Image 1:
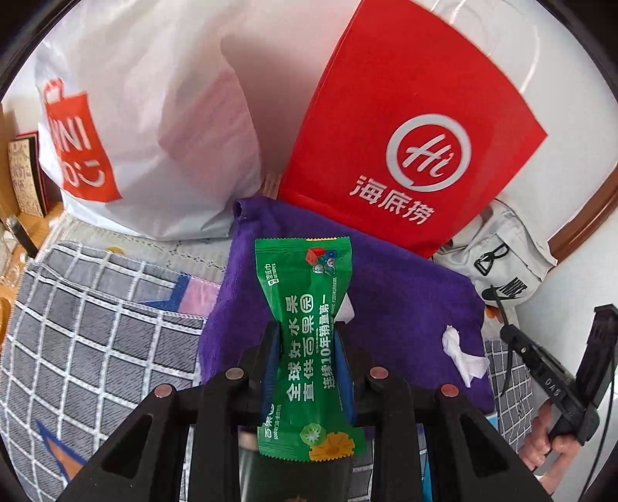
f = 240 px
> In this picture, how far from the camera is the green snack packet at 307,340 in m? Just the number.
0.110
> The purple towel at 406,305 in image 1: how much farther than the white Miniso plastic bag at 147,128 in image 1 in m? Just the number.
0.192
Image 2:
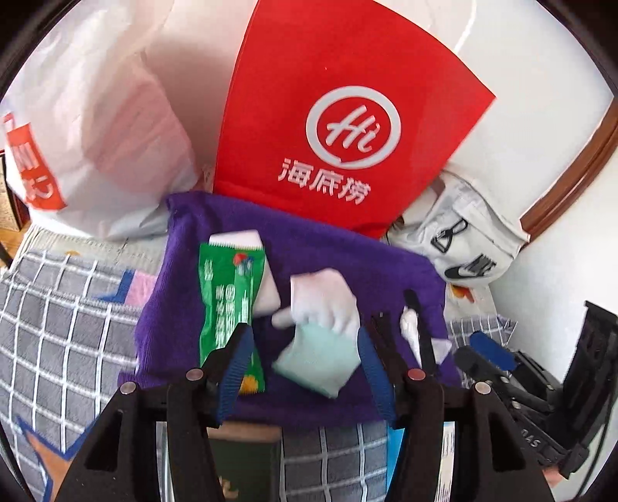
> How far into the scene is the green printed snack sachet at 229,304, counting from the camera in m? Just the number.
0.183
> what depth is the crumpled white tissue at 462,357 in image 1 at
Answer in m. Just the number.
0.251
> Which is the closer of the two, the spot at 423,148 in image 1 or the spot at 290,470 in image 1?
spot at 290,470 in image 1
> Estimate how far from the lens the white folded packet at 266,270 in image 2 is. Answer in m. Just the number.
0.214
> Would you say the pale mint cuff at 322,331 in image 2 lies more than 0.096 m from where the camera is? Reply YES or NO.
YES
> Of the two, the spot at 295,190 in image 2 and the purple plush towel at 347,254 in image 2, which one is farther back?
purple plush towel at 347,254 in image 2
